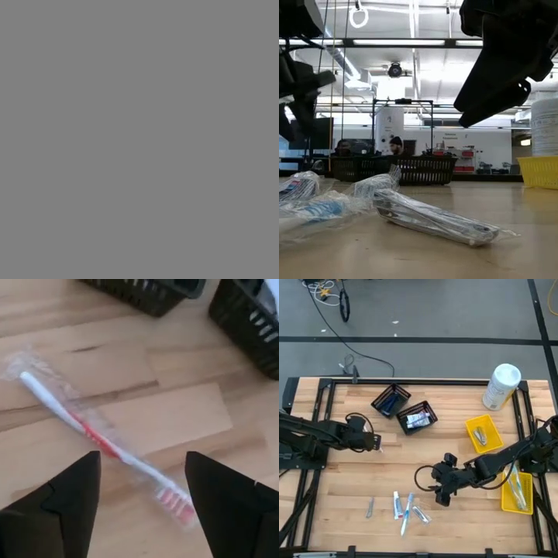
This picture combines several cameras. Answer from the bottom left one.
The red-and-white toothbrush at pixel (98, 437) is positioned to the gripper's left.
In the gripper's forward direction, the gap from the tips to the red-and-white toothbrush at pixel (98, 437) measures 7.3 cm.
